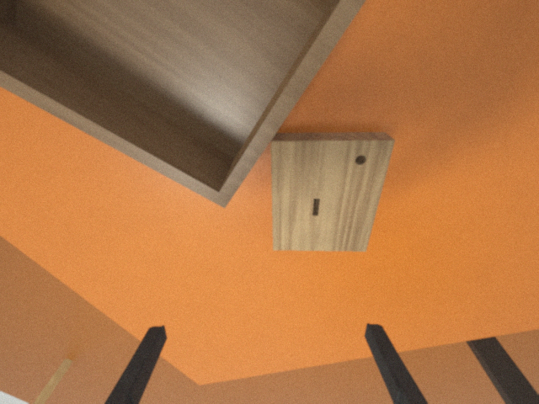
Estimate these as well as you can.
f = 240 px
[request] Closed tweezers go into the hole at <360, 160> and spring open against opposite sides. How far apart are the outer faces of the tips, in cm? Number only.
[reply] 0.7
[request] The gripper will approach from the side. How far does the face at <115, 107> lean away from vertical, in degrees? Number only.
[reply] 0
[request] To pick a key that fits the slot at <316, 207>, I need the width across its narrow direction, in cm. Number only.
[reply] 0.5
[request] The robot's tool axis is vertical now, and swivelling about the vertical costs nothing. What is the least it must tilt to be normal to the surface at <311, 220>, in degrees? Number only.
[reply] 0
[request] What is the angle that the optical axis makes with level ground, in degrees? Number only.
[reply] 58
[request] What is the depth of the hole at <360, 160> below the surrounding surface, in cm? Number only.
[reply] 1.2
